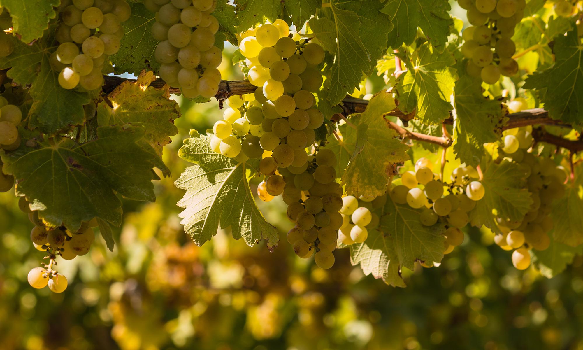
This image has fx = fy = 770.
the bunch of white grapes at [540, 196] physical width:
5.3 cm
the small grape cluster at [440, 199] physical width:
5.4 cm
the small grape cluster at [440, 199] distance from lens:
55.4 cm
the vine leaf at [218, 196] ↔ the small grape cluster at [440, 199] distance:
16.2 cm
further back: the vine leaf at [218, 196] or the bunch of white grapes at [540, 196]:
the bunch of white grapes
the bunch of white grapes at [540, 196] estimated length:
11.0 cm
